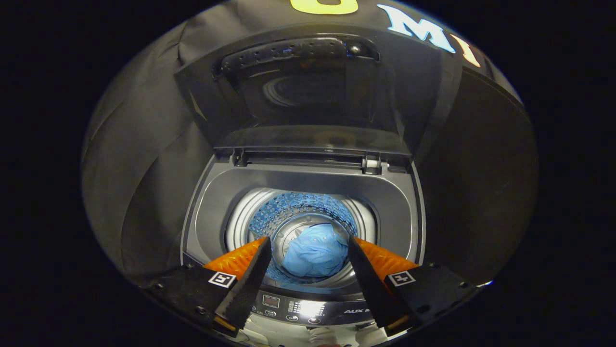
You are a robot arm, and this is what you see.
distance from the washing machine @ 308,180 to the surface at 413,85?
roughly 9.1 inches
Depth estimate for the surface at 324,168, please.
roughly 9.9 inches
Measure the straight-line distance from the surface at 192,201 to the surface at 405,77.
roughly 15.0 inches
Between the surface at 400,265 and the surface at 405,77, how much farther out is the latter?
roughly 1.2 inches
